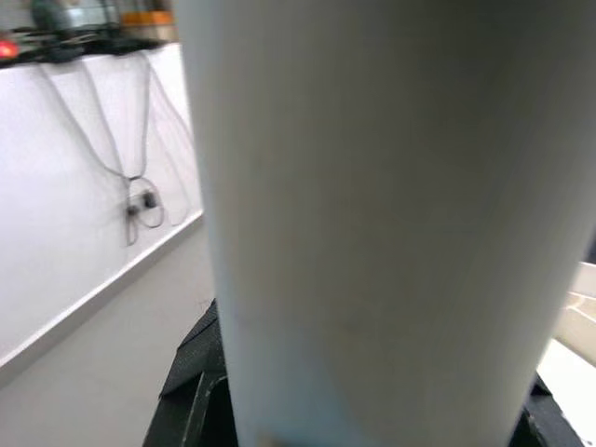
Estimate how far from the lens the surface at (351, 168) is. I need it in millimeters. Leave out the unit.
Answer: 45
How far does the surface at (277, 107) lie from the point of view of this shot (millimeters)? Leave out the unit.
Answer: 45
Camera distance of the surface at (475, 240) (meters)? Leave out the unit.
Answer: 0.047
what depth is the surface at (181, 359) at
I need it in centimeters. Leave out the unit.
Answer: 7.7
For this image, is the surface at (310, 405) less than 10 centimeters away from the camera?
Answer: Yes.
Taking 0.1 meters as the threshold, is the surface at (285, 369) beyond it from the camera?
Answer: No.
